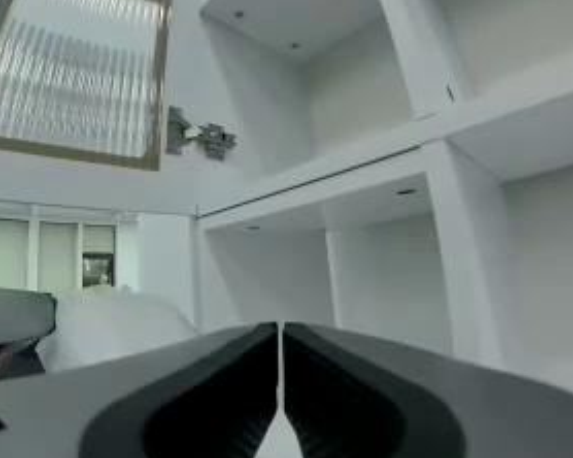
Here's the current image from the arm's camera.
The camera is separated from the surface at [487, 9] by 12.7in.
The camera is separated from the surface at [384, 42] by 17.3in.
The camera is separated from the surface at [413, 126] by 6.9in.
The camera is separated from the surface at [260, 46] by 19.1in.
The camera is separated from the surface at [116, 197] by 11.5in.
